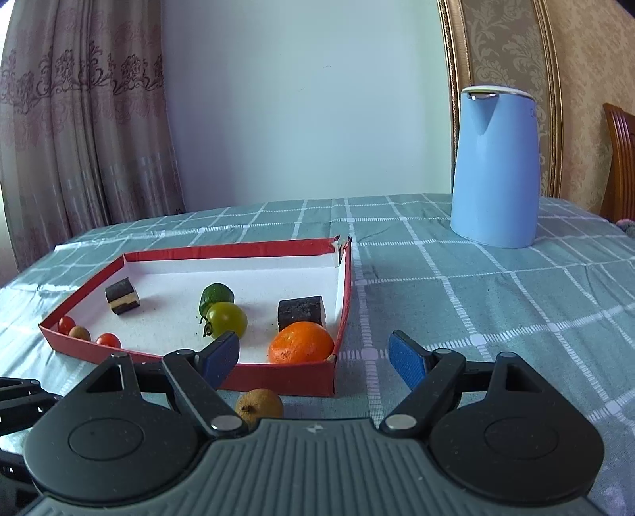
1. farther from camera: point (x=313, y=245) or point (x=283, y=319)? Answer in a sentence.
That would be point (x=313, y=245).
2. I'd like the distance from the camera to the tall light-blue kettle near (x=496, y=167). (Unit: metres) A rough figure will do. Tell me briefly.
Around 0.34 metres.
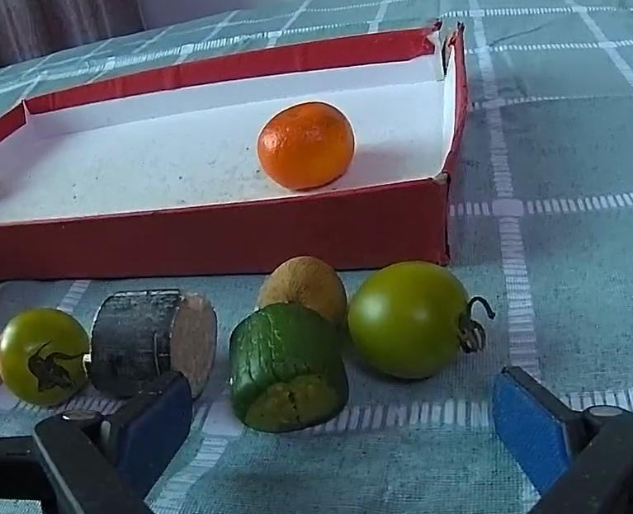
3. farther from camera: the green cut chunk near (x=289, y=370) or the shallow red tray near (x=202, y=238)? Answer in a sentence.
That would be the shallow red tray.
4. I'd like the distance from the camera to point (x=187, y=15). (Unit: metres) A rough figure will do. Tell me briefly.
Around 1.37 metres.
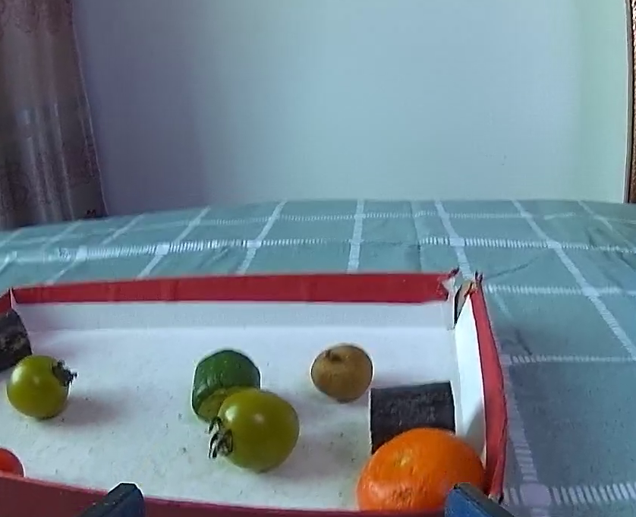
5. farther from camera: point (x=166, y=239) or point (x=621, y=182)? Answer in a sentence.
That would be point (x=621, y=182).
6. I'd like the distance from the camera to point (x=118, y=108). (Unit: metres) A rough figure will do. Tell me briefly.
Around 1.32 metres.
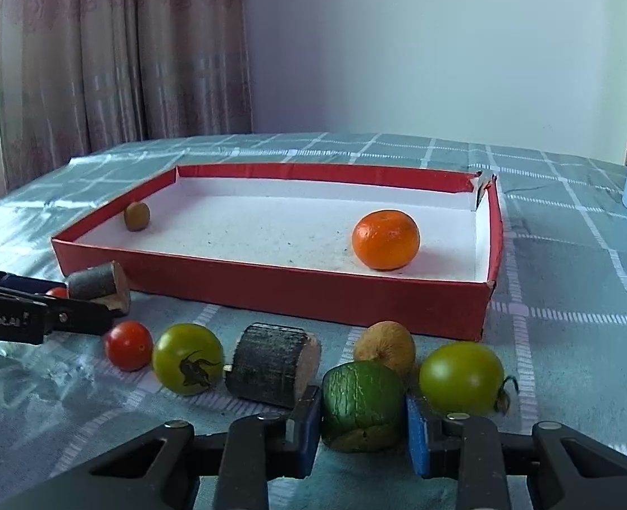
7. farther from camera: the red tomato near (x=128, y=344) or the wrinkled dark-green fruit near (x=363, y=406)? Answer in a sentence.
That would be the red tomato.
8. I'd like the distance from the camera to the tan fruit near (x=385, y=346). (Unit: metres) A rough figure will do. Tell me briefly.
Around 0.18 metres.
